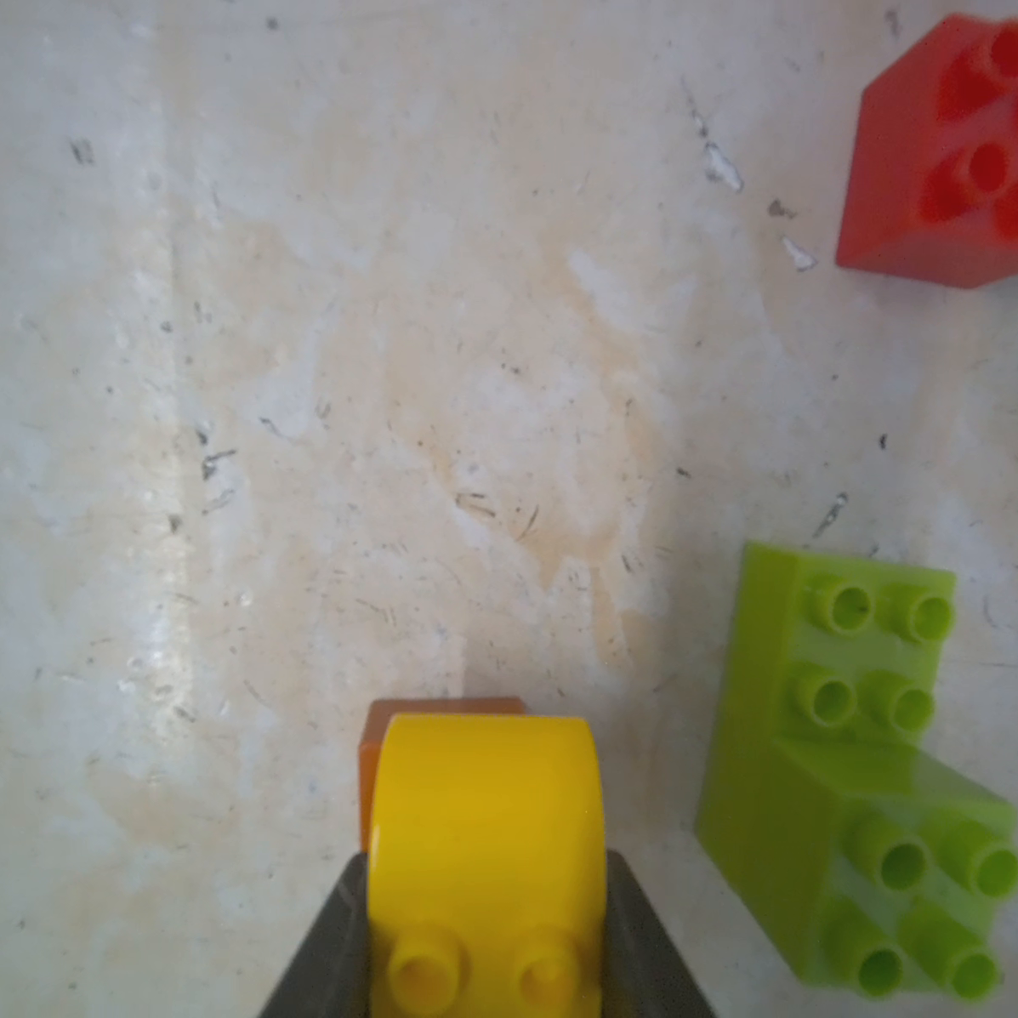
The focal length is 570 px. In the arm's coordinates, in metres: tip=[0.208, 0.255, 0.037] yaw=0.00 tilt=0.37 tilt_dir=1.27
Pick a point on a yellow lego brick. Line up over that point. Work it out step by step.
Yellow lego brick: at (487, 814)
Where the gripper would land: (495, 866)
Error right in the picture ≈ -0.003 m
Error up in the picture ≈ 0.020 m
Picture right, in the arm's axes = (cos(yaw), sin(yaw)) = (cos(0.00), sin(0.00)) = (1.000, 0.000)
Picture up, in the arm's axes = (-sin(yaw), cos(yaw)) = (0.000, 1.000)
Move = error right × picture right + error up × picture up = -0.003 × (1.000, 0.000) + 0.020 × (0.000, 1.000) = (-0.003, 0.020) m
Goal = tip + move = (0.208, 0.255) + (-0.003, 0.020) = (0.205, 0.275) m
Distance to move = √((-0.003)² + 0.020²) = 0.02022 m
Already lined up (within 0.02 m)? 0.02022 ≥ 0.02, so no
